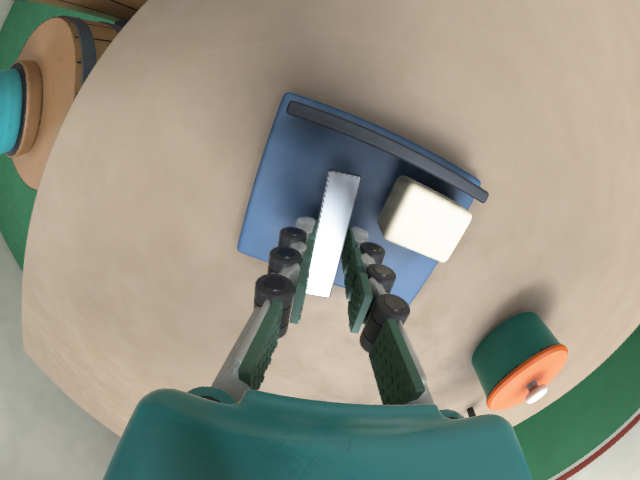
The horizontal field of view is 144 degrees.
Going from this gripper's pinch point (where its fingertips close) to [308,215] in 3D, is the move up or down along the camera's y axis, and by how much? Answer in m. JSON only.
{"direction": "up", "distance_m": 0.023}

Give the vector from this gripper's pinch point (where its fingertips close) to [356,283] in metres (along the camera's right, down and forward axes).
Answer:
(0.011, 0.013, -0.037)

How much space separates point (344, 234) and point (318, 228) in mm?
17

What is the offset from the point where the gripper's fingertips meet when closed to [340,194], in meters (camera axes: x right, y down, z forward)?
(0.006, -0.034, -0.001)

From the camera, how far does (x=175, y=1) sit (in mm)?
108

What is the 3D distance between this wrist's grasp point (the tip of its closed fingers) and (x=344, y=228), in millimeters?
19

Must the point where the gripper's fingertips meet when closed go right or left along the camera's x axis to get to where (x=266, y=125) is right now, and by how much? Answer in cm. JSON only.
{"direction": "left", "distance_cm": 4.1}

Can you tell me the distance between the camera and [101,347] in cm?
28.7

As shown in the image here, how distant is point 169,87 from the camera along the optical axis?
0.459 feet

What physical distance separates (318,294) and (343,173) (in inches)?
3.43

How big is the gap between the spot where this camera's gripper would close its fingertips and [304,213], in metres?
0.04

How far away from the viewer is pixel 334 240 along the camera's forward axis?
161 millimetres

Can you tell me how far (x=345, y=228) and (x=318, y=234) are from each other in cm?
1.7

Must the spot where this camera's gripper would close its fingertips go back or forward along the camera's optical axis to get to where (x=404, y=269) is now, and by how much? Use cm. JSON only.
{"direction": "forward", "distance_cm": 3.7}

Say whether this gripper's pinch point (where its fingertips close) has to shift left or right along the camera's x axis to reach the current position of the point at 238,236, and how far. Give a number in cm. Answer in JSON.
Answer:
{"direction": "left", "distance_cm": 6.8}

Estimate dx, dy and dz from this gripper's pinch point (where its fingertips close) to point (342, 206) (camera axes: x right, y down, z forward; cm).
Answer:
(0.8, -2.7, 0.2)

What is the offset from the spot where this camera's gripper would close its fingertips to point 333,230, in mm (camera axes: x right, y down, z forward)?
(3, -13, 9)

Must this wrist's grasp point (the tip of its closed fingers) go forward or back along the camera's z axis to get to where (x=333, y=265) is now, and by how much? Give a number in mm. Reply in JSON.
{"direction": "forward", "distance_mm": 20}

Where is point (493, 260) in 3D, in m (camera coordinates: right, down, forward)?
(0.156, 0.018, 0.192)

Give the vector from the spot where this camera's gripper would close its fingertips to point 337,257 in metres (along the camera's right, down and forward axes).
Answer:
(0.006, 0.005, 0.017)
